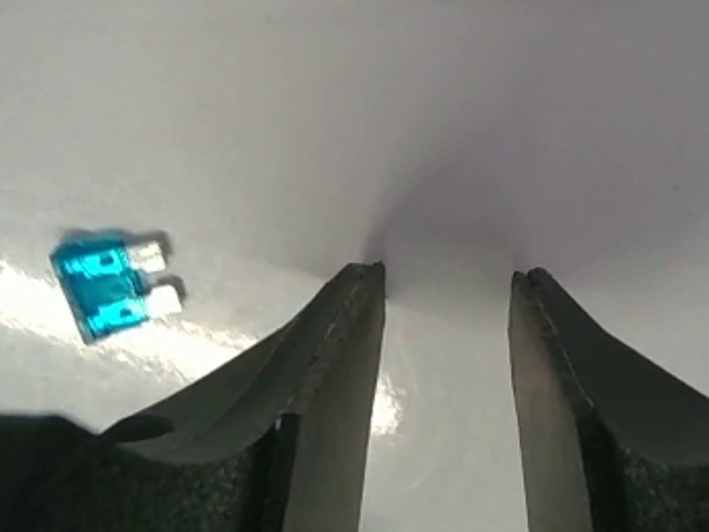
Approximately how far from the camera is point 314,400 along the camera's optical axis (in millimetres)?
87

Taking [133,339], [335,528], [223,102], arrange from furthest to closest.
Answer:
[133,339]
[223,102]
[335,528]

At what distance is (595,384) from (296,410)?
0.106ft

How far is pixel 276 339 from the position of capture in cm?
10.7

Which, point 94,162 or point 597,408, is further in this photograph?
point 94,162

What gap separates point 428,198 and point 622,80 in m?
0.040

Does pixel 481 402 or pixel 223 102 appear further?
pixel 481 402

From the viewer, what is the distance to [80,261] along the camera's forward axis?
153mm

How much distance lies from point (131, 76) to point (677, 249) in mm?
104

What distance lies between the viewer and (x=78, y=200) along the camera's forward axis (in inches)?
5.86

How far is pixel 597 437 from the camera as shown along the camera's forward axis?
0.232 ft

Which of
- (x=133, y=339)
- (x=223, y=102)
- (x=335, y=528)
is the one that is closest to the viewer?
(x=335, y=528)

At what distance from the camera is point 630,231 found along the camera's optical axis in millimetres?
146

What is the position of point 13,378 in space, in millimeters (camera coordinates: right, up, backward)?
(-65, -21, -167)

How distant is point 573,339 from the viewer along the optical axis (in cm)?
10.2

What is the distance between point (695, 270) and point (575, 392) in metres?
0.078

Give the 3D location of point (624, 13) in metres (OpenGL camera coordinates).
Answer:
(0.046, 0.043, -0.128)

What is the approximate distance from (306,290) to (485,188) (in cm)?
3.9

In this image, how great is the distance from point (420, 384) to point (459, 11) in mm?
74

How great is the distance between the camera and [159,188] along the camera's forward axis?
5.79 inches

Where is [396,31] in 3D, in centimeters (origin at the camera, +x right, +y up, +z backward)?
(0.7, 3.9, -13.2)

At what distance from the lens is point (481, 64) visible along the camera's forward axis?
0.438 ft

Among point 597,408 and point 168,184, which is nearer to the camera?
point 597,408
